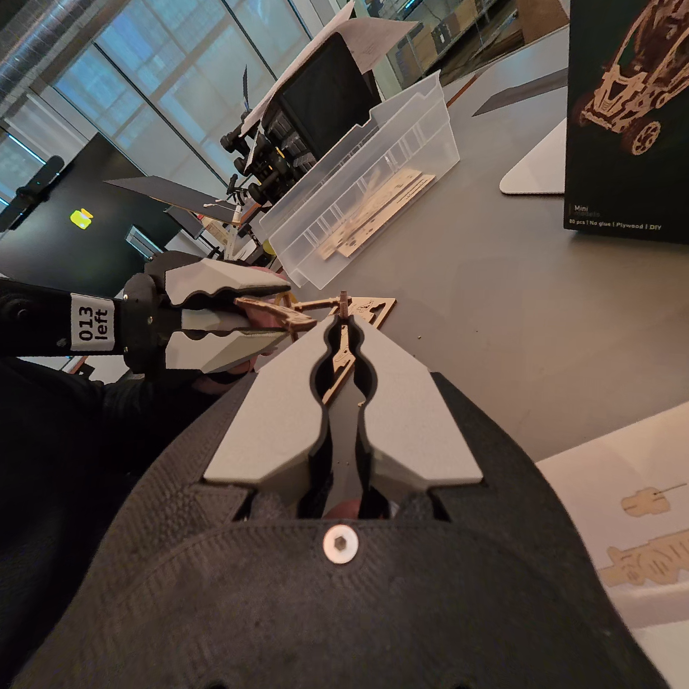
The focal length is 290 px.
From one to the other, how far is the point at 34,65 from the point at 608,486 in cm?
505.1

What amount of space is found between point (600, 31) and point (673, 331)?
14.6 centimetres

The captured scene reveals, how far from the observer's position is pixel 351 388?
25.3 cm

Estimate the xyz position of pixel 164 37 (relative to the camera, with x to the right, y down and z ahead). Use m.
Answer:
(-2.211, -3.768, 3.544)

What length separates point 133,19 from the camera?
3393mm

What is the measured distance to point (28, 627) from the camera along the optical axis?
0.556 feet

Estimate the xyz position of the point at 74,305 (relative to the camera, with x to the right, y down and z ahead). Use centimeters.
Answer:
(-18.1, -2.6, 19.4)

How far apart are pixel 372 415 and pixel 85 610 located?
63 millimetres

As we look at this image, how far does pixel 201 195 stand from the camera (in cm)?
100.3

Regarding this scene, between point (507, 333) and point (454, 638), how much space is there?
18.4 cm

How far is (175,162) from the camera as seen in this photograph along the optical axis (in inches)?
160.05

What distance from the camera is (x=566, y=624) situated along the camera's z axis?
0.135 feet

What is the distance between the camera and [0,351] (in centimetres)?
15.9

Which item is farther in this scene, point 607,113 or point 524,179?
point 524,179

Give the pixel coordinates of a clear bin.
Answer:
[357, 186]

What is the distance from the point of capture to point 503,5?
150.91 inches

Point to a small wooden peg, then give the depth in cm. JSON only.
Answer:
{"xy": [343, 305], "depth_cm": 14.8}

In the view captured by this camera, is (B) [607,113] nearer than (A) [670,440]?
No

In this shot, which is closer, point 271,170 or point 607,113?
point 607,113
